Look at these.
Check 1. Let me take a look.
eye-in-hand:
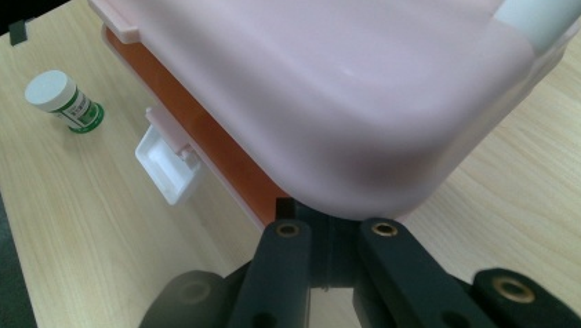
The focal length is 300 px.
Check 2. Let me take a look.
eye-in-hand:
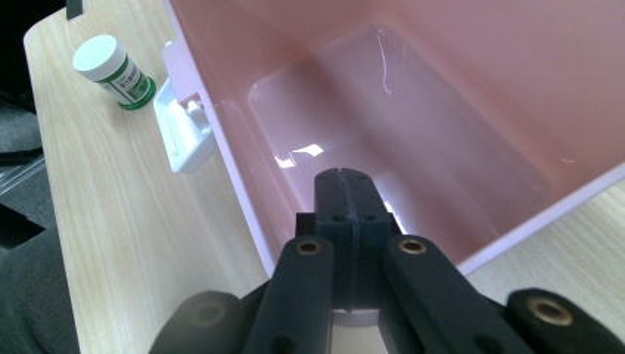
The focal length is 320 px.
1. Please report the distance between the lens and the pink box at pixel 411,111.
23.6 centimetres or so.
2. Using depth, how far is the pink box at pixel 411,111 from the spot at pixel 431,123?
About 1.7 centimetres apart.
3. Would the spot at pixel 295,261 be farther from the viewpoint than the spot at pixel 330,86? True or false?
false
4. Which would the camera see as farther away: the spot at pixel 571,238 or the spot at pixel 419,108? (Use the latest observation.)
Farther: the spot at pixel 419,108
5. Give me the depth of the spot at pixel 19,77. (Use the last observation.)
Its depth is about 110.7 centimetres.
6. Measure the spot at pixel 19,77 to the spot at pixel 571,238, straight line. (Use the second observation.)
roughly 153.5 centimetres
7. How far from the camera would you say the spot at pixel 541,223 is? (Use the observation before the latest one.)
I'd say 23.1 centimetres.
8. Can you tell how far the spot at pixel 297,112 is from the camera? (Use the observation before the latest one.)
Somewhere near 7.4 centimetres.
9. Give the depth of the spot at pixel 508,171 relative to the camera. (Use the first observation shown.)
25.2 centimetres from the camera.
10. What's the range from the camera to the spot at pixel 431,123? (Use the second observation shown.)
About 22.9 centimetres.
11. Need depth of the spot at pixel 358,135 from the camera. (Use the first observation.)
About 7.0 centimetres from the camera.
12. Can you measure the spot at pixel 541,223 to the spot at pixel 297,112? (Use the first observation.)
Approximately 25.6 centimetres.
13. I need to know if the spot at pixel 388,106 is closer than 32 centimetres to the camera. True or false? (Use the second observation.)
true
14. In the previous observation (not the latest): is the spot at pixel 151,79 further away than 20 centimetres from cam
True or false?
false
